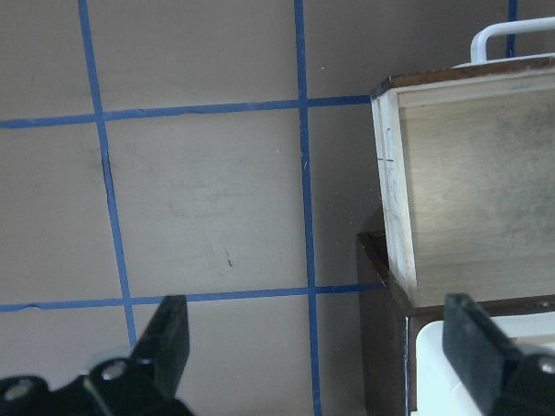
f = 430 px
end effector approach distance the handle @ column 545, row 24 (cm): 23
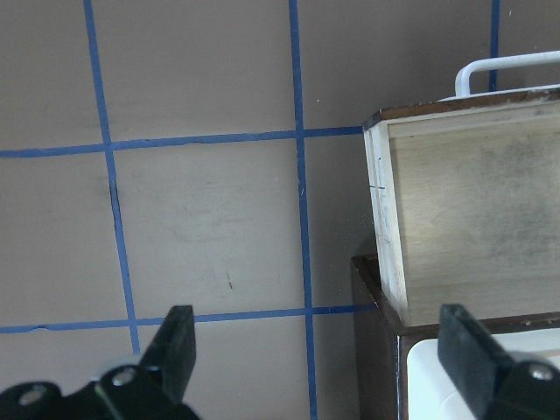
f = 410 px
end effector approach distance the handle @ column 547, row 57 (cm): 24
